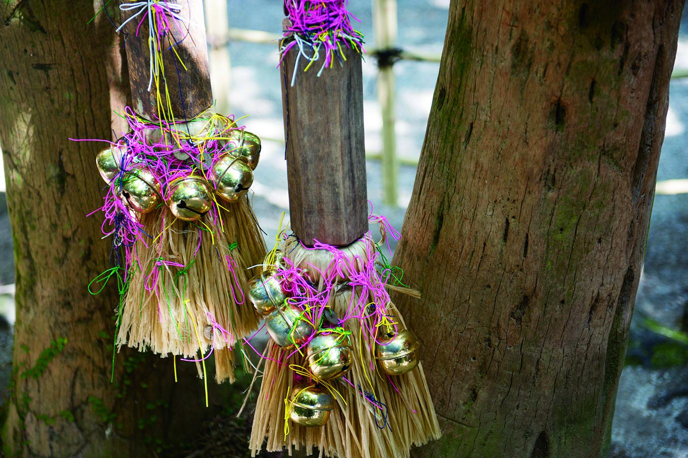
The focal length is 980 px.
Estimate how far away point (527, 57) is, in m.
1.261
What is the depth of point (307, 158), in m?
1.310
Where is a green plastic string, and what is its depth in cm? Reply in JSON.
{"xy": [390, 270], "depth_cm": 144.3}
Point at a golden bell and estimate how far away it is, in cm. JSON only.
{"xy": [288, 325], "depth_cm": 133.7}
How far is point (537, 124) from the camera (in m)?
1.283
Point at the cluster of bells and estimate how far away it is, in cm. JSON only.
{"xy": [321, 349], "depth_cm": 131.8}
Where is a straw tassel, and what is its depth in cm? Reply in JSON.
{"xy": [355, 388], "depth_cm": 138.4}
